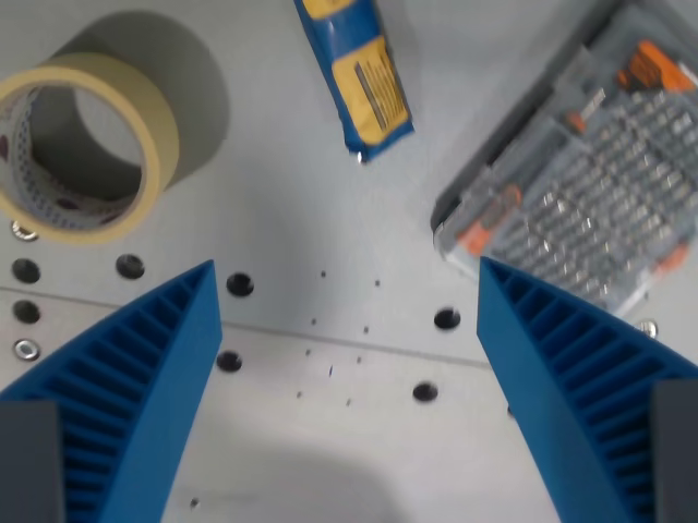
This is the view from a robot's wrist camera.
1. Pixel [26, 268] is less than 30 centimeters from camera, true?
no
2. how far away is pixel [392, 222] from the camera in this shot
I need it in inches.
~16 inches
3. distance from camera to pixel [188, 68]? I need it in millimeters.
~374 millimeters
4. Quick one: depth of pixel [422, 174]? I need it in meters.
~0.40 meters
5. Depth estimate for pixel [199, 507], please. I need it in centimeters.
~51 centimeters
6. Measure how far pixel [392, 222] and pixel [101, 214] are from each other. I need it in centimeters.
~17 centimeters
